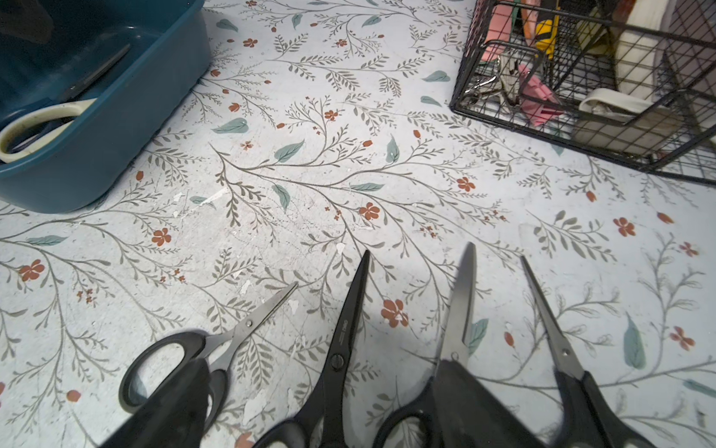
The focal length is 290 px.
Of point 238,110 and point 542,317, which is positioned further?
point 238,110

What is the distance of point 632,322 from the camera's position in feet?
0.755

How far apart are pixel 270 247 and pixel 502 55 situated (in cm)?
25.1

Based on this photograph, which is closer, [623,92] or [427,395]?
[427,395]

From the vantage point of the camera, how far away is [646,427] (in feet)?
0.660

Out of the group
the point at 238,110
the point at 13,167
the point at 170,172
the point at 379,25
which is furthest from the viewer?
the point at 379,25

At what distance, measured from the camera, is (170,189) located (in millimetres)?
226

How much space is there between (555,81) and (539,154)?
110 mm

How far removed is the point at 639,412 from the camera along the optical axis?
204mm

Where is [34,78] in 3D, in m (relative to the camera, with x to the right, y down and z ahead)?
(-0.310, -0.129, 0.235)

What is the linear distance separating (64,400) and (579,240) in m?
0.374

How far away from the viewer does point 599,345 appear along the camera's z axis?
0.219 meters

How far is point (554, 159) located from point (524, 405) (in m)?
0.204

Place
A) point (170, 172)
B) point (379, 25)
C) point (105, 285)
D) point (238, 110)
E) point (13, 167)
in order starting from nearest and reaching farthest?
point (13, 167), point (105, 285), point (170, 172), point (238, 110), point (379, 25)

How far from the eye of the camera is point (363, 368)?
191 millimetres

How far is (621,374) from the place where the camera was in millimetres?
213

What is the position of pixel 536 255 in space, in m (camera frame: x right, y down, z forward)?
(0.137, 0.022, 0.244)

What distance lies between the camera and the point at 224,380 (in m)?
0.172

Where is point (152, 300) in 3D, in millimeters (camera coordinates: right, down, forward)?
(-143, 49, 188)

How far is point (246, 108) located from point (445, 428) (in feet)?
0.923

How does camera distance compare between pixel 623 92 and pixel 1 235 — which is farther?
pixel 623 92

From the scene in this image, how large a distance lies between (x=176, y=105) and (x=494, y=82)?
12.05 inches

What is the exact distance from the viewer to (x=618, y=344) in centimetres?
22.1
